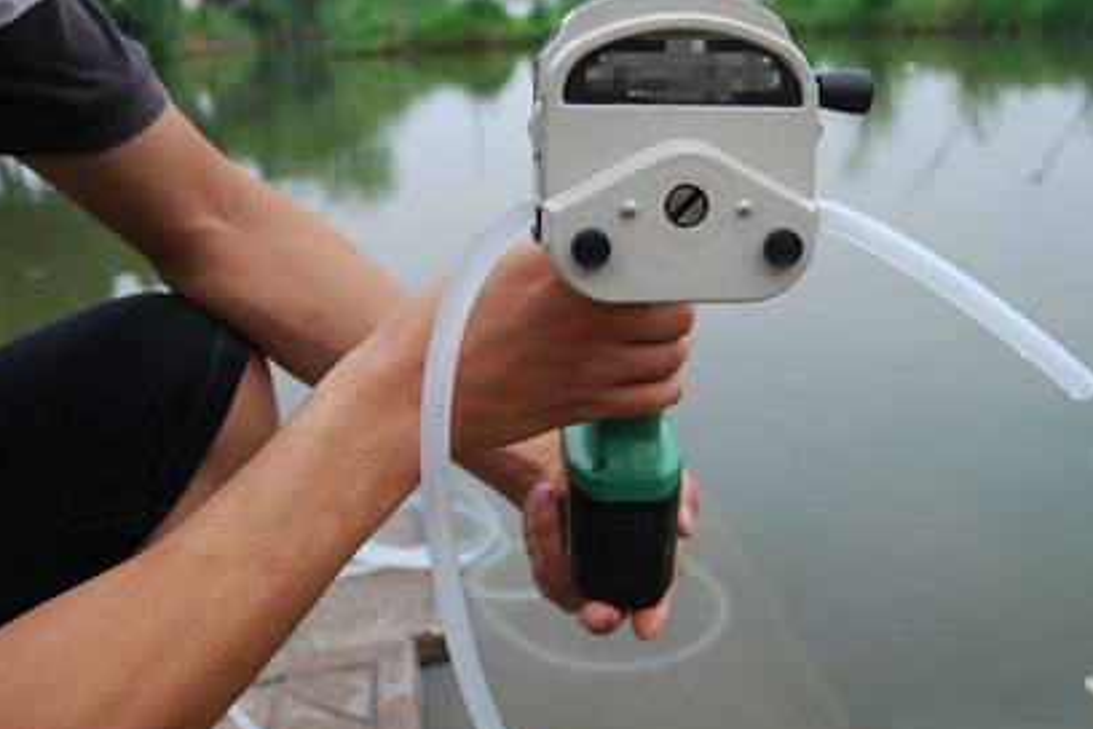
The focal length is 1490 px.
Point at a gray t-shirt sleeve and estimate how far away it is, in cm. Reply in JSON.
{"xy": [41, 84], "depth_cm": 91.9}
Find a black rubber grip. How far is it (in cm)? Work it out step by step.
Position in the image: (622, 550)
Opposite edges: (569, 505), (668, 588)
Size in the image = √((668 - 569)² + (588 - 505)²) = 129 px
Actual size ≈ 7.0 cm
Depth = focal length × actual size / size in the image = 1490 × 7.0 / 129 = 80.9 cm
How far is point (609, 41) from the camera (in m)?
0.639
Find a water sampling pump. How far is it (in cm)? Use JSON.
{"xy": [671, 221], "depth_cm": 65.2}
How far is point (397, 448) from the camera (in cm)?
74.0
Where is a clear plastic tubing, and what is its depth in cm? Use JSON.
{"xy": [960, 296], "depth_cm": 70.9}
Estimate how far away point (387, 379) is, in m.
0.737
